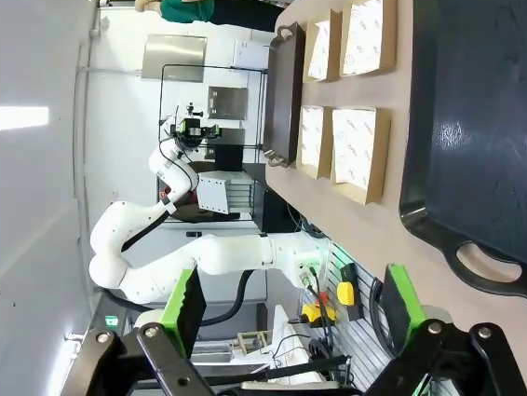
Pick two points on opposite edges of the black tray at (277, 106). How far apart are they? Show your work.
Actual size ≈ 40.9 cm
Edges: (279, 165), (288, 26)
Size in pixels = √((288 − 279)² + (165 − 26)²) = 139 px
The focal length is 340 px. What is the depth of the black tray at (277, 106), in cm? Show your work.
Distance = focal length × actual size / size in pixels = 340 × 40.9 / 139 = 100.0 cm
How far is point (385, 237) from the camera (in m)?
0.486
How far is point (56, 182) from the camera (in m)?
3.073
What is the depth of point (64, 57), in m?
2.975
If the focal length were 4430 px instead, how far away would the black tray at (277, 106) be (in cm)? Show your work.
Distance = focal length × actual size / size in pixels = 4430 × 40.9 / 139 = 1303.5 cm
